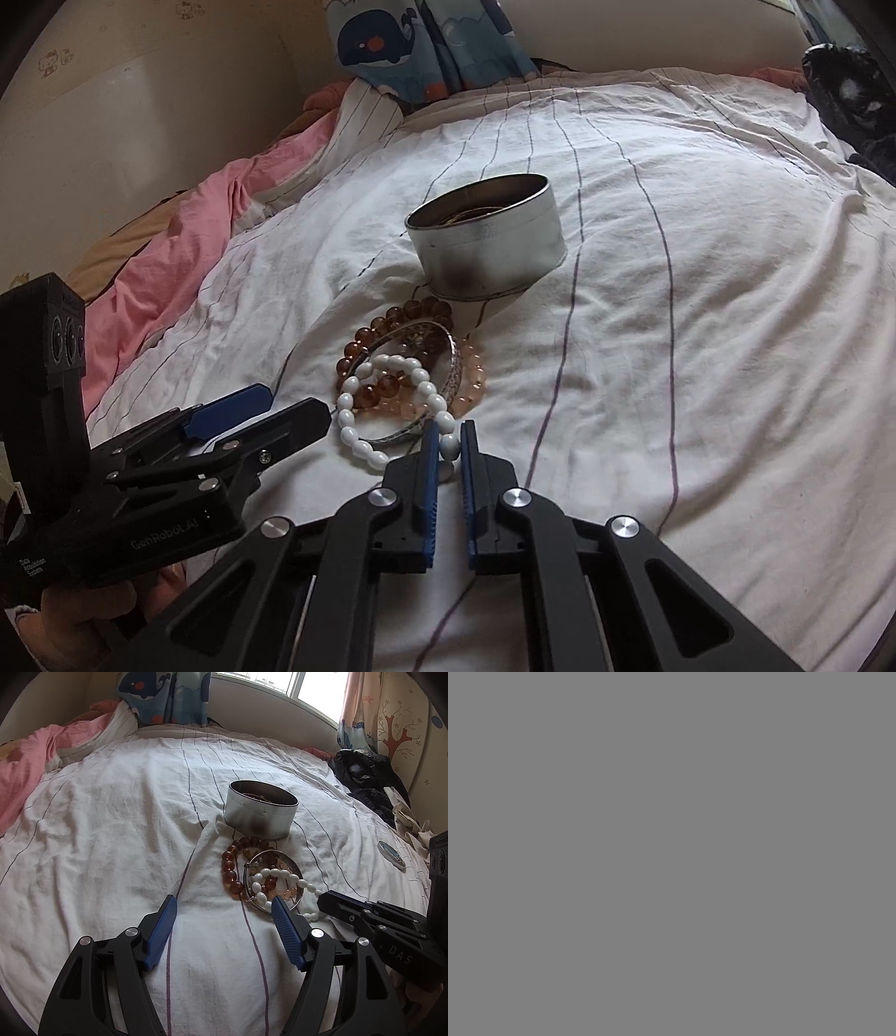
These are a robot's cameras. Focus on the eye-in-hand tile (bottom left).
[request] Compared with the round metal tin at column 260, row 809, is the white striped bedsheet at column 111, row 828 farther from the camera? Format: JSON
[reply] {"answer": false}
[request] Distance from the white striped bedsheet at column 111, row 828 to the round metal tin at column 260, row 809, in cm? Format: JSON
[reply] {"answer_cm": 16.3}
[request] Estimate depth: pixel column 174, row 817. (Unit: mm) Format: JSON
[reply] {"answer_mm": 183}
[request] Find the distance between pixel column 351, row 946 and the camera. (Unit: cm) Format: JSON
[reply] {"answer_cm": 6.0}
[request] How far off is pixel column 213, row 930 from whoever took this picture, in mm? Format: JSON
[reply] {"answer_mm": 108}
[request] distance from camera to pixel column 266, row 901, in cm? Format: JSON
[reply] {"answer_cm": 13.7}
